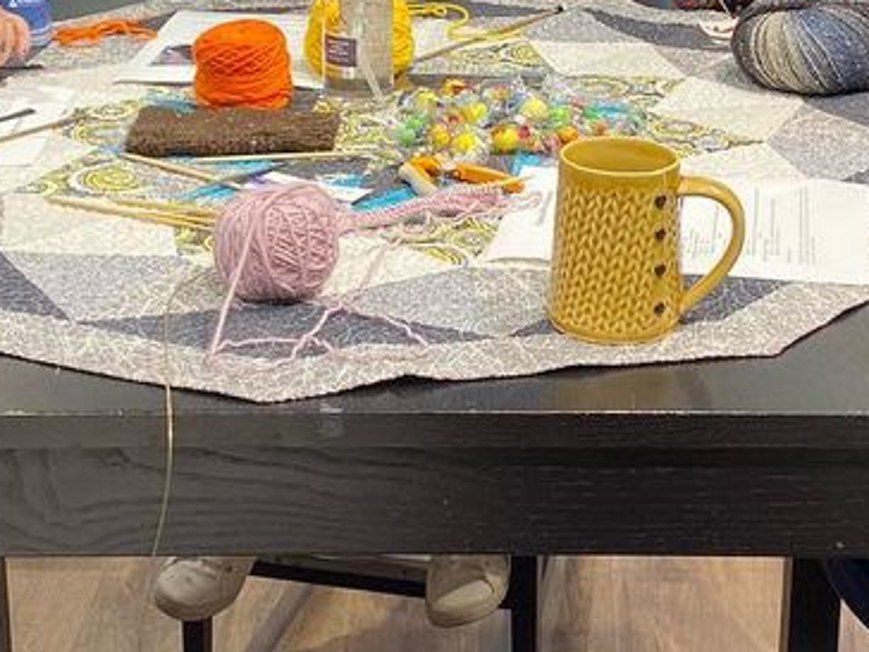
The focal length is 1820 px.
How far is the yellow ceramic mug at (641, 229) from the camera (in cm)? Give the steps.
Opposite edges: (640, 137), (640, 345)
Actual size ≈ 14.6 cm
Size in the image = 345 - 137 = 208 px
Depth = focal length · actual size / size in the image = 1820 · 14.6 / 208 = 127.8 cm
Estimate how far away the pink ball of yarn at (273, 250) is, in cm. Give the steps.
Opposite edges: (213, 228), (349, 228)
Actual size ≈ 9.9 cm
Size in the image = 349 - 213 = 136 px
Depth = focal length · actual size / size in the image = 1820 · 9.9 / 136 = 132.5 cm
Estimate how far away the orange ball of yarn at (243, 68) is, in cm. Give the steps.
Opposite edges: (192, 61), (291, 61)
Actual size ≈ 9.5 cm
Size in the image = 291 - 192 = 99 px
Depth = focal length · actual size / size in the image = 1820 · 9.5 / 99 = 174.6 cm
